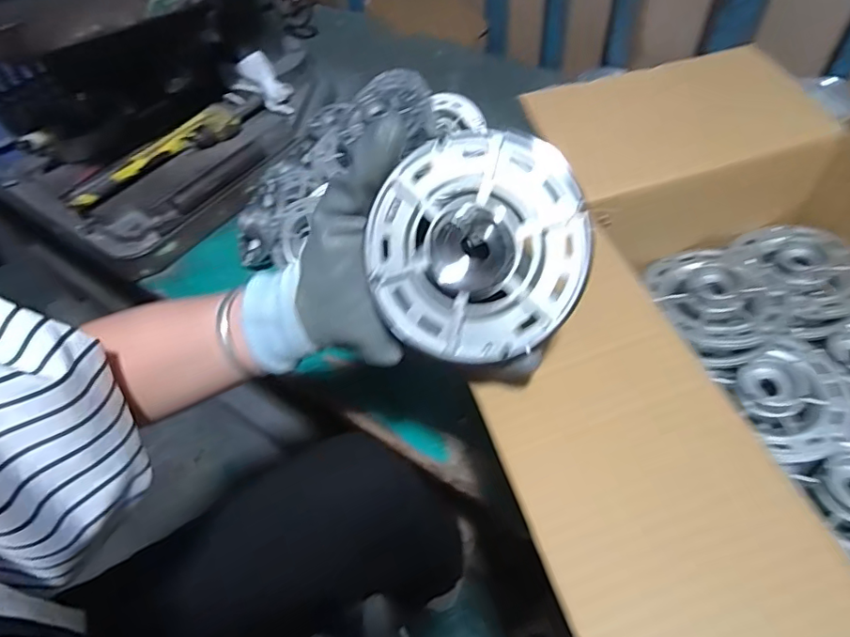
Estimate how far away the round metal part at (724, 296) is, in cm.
43.3
